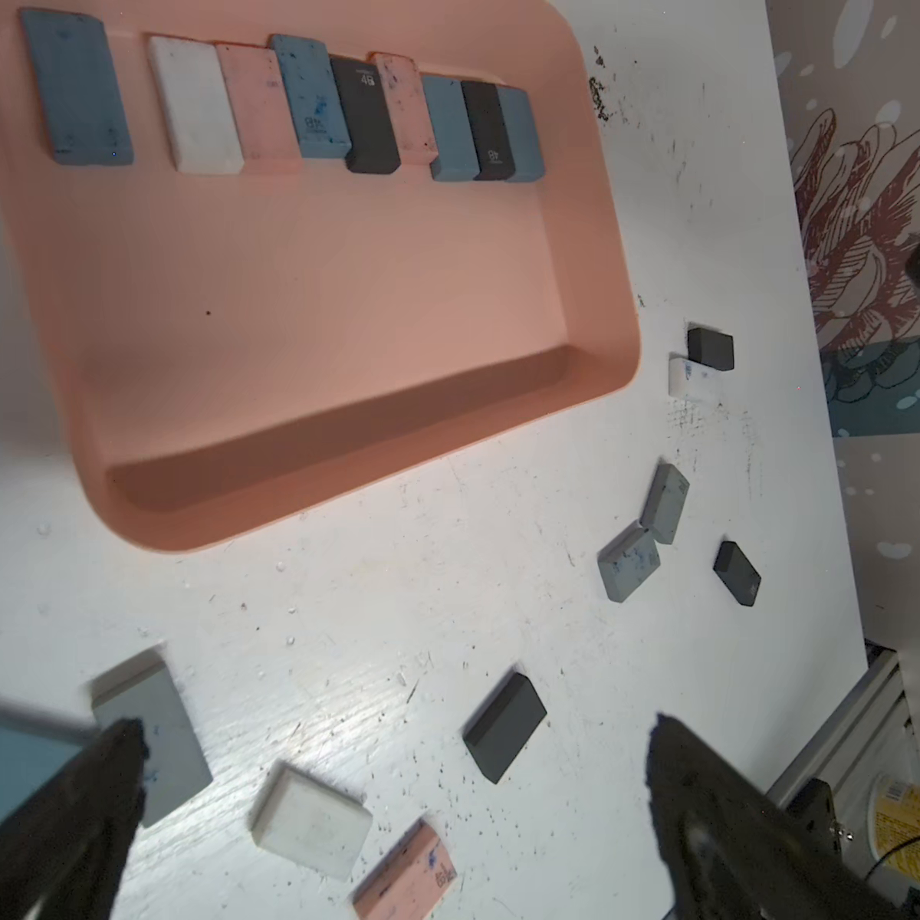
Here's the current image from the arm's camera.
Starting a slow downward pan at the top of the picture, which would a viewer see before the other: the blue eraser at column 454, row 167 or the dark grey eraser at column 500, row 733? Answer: the blue eraser
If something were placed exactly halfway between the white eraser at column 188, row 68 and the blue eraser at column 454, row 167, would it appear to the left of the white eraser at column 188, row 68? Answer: no
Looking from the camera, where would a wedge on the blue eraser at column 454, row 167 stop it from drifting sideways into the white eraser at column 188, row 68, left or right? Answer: left
